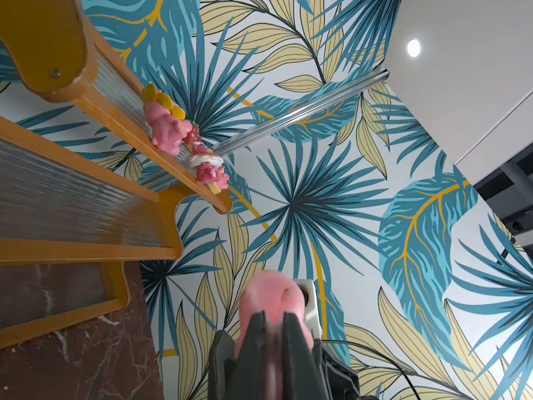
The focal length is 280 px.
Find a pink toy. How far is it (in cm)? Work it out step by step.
Location: (171, 129)
Opposite edges: (152, 143), (171, 114)
Span in pixels = sqrt((171 - 152)**2 + (143 - 114)**2) = 35 px
Actual span ~ 3.2 cm
Depth = focal length * actual span / span in pixels = 280 * 3.2 / 35 = 25.6 cm
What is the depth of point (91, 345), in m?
0.489
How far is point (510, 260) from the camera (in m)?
0.695
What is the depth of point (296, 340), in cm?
7.8
